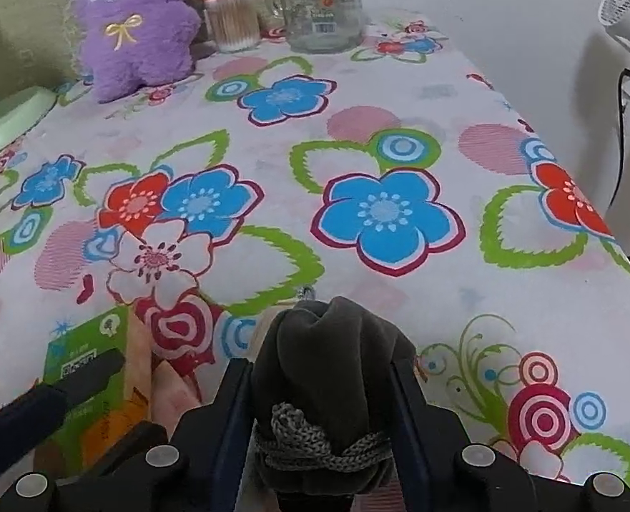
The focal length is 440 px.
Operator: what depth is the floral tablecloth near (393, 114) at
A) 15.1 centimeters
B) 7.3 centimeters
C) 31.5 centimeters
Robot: C) 31.5 centimeters
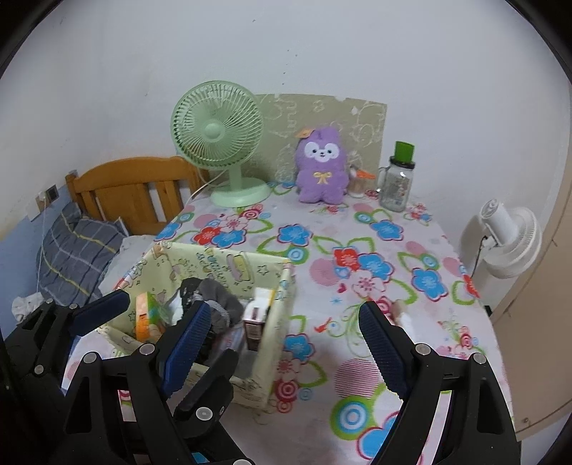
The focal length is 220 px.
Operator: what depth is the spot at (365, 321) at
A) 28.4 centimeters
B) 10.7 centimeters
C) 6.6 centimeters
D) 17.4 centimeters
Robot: B) 10.7 centimeters
